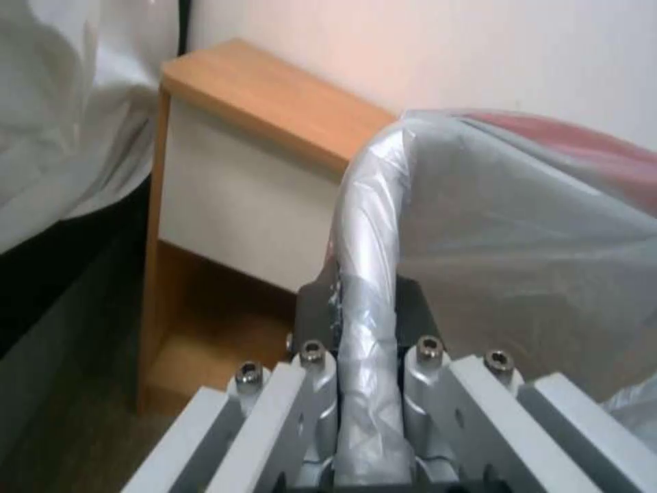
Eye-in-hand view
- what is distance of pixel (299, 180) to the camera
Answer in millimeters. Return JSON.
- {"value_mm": 401}
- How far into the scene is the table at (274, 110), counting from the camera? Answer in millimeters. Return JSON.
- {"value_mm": 396}
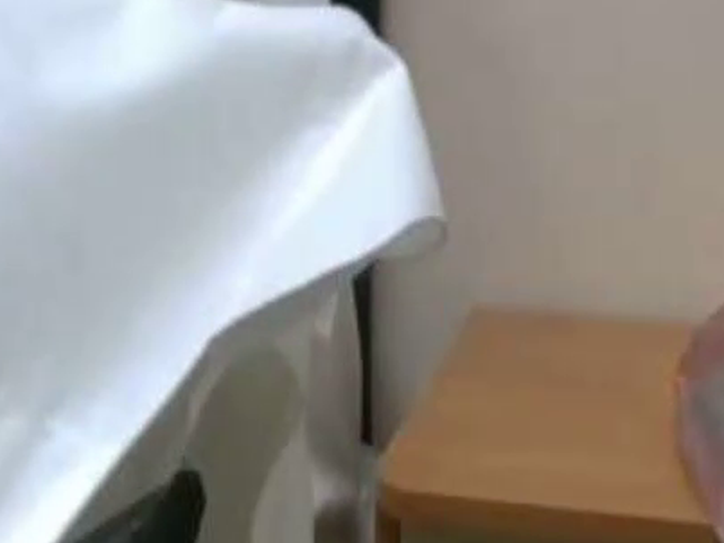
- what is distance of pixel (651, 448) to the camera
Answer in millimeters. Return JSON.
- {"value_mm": 467}
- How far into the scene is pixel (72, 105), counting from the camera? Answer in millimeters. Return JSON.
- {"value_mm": 165}
